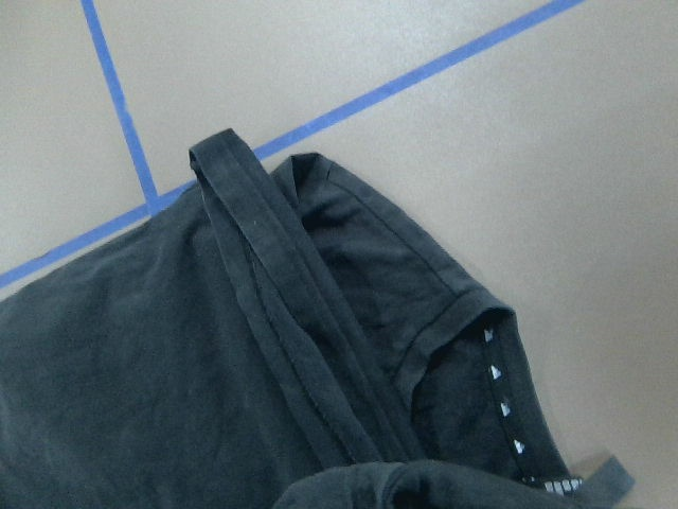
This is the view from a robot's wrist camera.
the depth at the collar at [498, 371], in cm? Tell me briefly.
From the viewpoint of this photo, the collar at [498, 371] is 27.6 centimetres away.
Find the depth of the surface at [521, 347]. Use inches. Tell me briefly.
The distance from the camera to the surface at [521, 347] is 10.8 inches.
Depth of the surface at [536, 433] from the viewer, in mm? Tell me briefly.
Relative to the camera, the surface at [536, 433] sits at a depth of 265 millimetres.
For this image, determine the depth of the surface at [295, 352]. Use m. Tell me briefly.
From where the picture was taken, the surface at [295, 352] is about 0.285 metres away.
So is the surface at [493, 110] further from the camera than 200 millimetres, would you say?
Yep
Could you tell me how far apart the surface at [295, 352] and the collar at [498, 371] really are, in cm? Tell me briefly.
The estimated distance from the collar at [498, 371] to the surface at [295, 352] is 11.6 centimetres.
